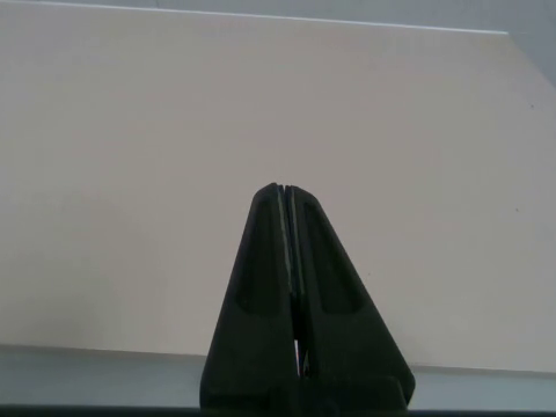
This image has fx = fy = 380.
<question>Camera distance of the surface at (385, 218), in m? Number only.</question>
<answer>0.377</answer>
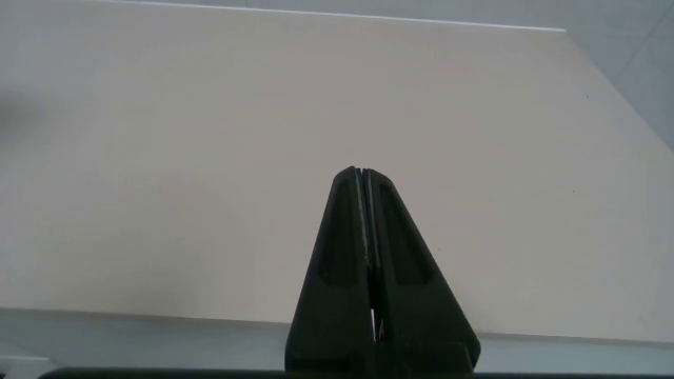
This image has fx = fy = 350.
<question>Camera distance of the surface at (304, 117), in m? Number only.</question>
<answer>0.443</answer>
